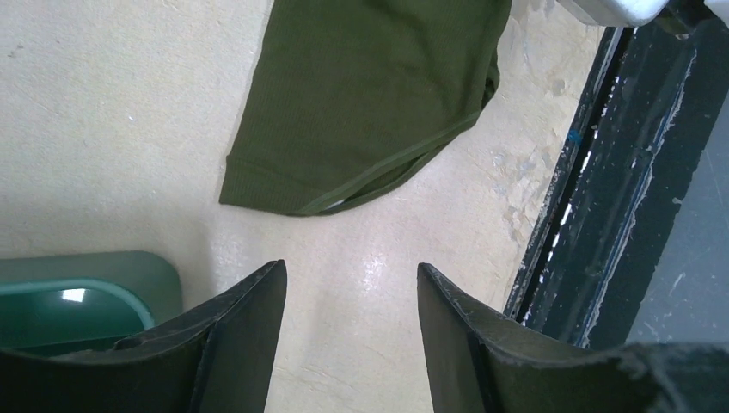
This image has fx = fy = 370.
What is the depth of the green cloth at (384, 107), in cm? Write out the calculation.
True size ≈ 16.2 cm
Endpoints: (245, 107), (481, 107)
Size in the image = 481 - 245 = 236 px
Depth = focal length × true size / size in the image = 370 × 16.2 / 236 = 25.4 cm
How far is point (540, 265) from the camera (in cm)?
30.8
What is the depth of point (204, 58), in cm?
22.5
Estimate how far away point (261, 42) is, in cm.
23.2
